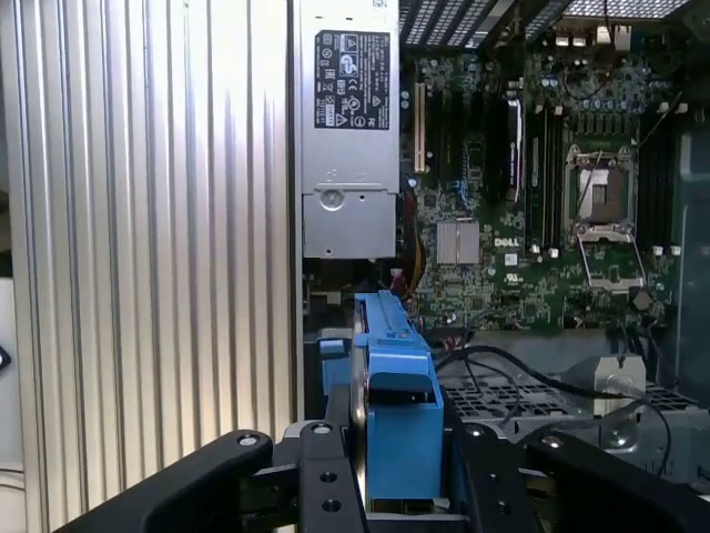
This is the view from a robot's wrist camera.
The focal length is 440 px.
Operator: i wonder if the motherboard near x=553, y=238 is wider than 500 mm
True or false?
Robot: false
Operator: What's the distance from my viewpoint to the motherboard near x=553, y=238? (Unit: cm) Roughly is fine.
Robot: 45 cm
